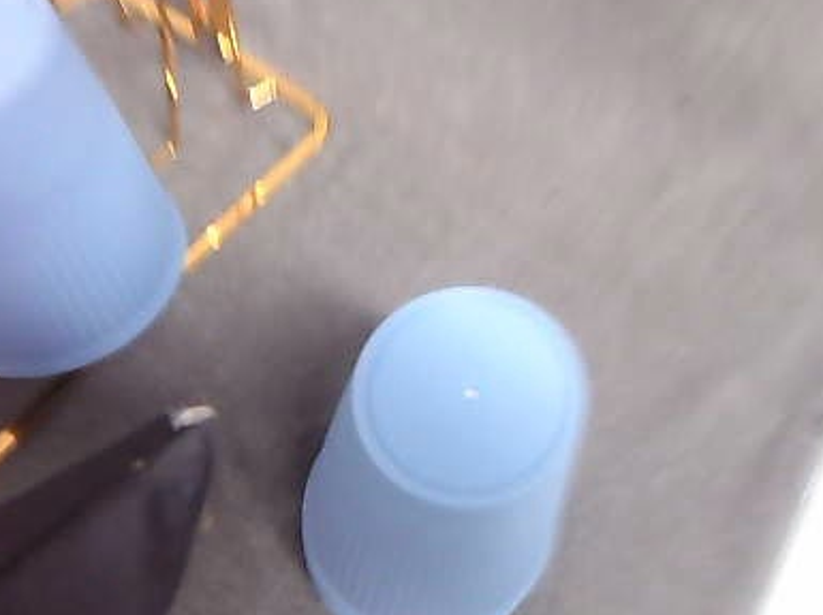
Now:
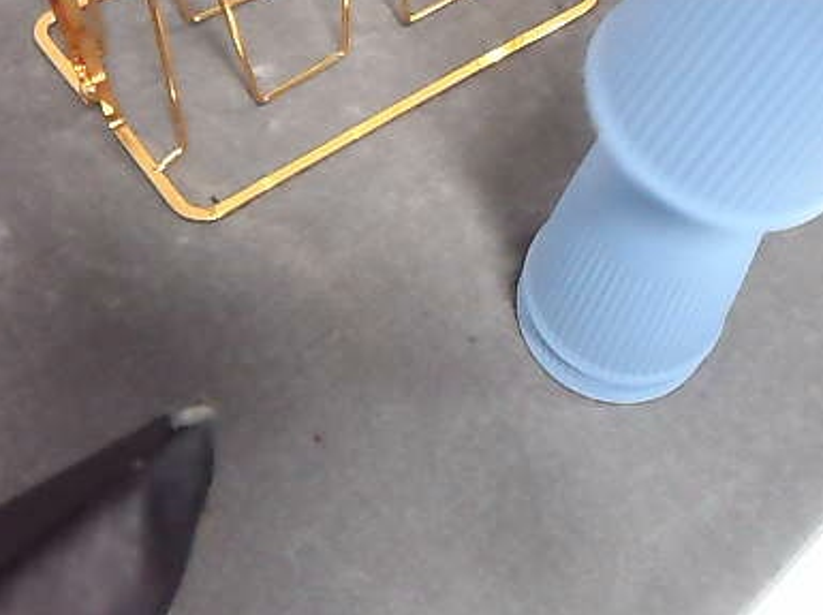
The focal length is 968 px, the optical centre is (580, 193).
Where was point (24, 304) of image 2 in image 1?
out of view
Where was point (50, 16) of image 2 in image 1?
out of view
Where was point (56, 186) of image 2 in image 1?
out of view
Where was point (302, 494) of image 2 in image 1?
out of view
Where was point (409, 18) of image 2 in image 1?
hidden
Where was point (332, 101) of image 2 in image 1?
hidden
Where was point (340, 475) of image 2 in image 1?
out of view
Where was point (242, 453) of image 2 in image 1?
out of view
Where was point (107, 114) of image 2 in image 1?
out of view
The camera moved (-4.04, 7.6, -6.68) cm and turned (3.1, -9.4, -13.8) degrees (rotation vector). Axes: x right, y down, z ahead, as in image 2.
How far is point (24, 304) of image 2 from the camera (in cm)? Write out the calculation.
In image 1: out of view, so can't triangulate
Depth ≈ 36.3 cm
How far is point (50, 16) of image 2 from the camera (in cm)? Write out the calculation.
In image 1: out of view, so can't triangulate
Depth ≈ 42.8 cm
